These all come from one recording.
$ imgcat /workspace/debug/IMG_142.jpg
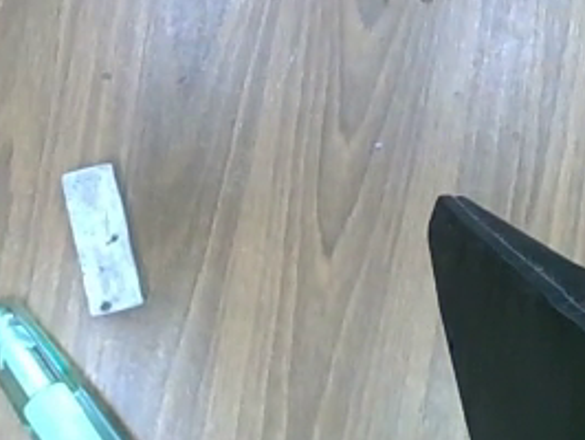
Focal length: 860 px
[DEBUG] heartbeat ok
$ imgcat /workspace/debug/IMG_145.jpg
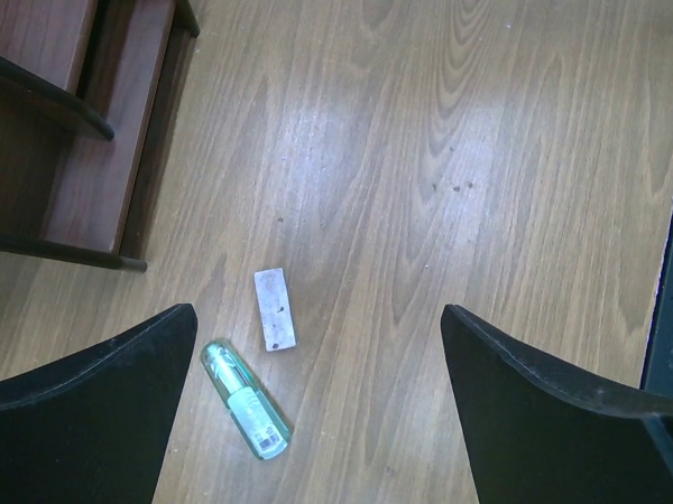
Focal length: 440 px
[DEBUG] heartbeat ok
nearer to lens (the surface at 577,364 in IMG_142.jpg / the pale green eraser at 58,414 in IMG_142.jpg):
The surface at 577,364 in IMG_142.jpg.
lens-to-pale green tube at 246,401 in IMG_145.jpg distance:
28.7 centimetres.
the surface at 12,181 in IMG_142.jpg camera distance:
33.0 centimetres.
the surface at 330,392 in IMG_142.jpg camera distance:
33.8 centimetres.
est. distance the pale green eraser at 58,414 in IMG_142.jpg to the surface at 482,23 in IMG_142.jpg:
22.0 centimetres.
